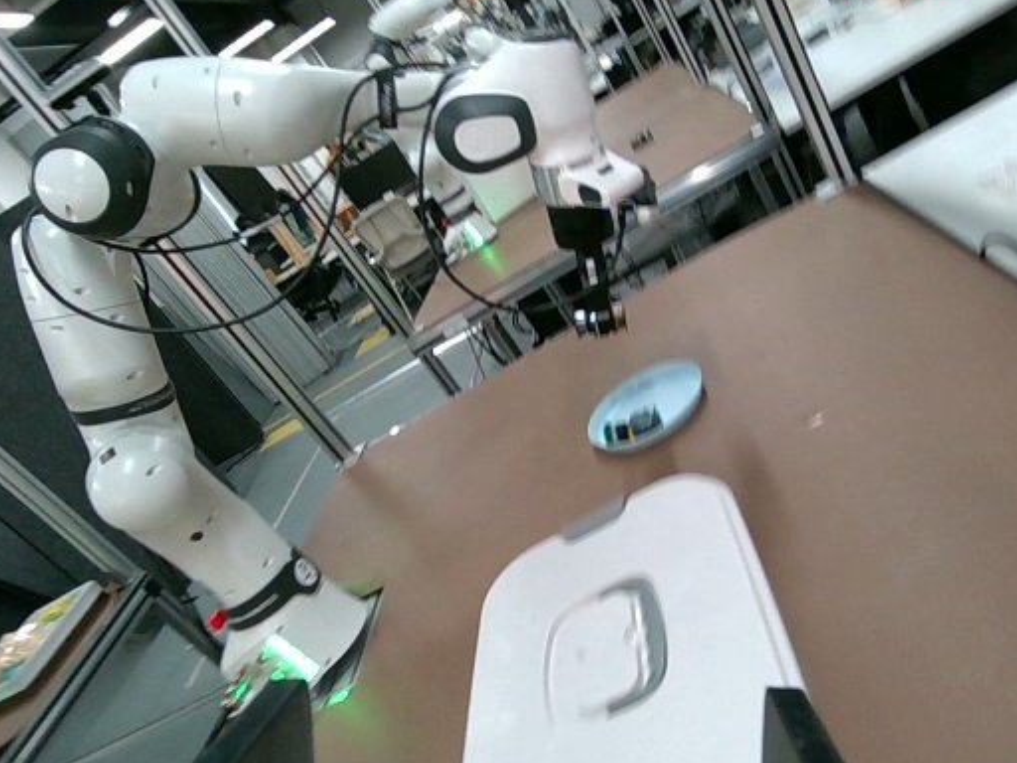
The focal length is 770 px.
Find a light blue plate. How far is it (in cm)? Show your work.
Pixel: (666, 388)
Edge pixels: (588, 437), (702, 380)
Apparent span = √((702 − 588)² + (437 − 380)²) = 127 px
True span ≈ 18.4 cm
Depth = focal length × true span / apparent span = 770 × 18.4 / 127 = 111.6 cm
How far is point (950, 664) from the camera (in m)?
0.56
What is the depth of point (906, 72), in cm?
219.4
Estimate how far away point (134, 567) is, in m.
1.83
